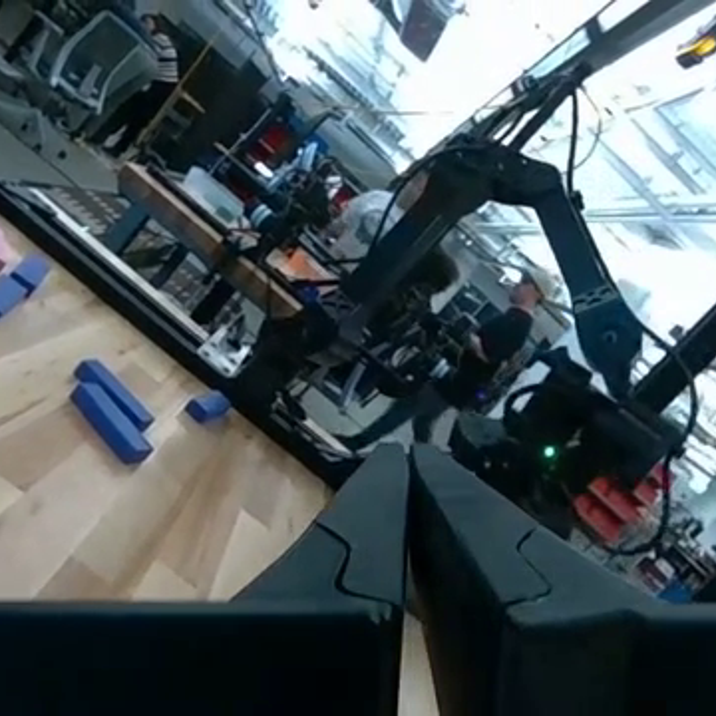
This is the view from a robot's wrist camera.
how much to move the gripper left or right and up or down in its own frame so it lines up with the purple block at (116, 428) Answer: 19.4 centimetres to the left, then 16.1 centimetres down
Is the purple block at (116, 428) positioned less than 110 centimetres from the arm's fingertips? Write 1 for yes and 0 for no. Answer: 1
